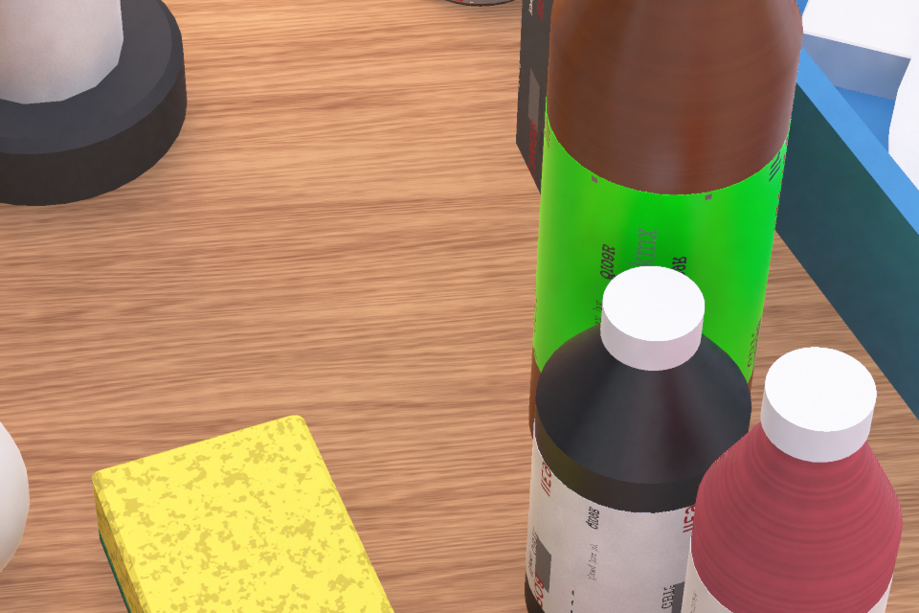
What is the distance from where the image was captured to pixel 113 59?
103.1 cm

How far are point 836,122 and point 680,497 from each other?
0.632 feet

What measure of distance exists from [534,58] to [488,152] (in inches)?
2.39

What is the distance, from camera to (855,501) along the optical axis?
29.83 inches

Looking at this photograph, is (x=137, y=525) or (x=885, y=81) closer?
(x=137, y=525)

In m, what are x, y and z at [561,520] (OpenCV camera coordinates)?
(0.031, 0.066, 0.851)

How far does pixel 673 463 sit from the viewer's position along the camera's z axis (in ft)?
2.692

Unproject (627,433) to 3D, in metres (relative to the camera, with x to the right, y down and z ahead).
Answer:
(0.050, 0.038, 0.818)

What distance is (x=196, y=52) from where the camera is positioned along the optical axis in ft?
3.584

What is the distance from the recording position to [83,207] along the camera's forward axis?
1033mm

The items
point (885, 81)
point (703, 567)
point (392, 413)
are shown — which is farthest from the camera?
point (885, 81)

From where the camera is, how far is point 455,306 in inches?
39.47

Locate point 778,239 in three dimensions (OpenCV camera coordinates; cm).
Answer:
(11.9, -2.5, 102.8)

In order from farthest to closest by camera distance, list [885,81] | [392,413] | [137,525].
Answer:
1. [885,81]
2. [392,413]
3. [137,525]

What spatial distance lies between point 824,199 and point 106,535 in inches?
11.11

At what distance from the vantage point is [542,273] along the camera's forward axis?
89.8 centimetres

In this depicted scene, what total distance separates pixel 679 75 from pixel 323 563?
20.0 centimetres

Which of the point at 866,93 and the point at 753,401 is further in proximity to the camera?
the point at 866,93

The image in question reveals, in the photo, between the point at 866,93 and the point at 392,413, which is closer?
the point at 392,413

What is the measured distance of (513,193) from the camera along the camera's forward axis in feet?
3.419

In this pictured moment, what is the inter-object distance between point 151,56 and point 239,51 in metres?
0.062

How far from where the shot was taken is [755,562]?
765 mm

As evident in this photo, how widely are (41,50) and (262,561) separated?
230mm
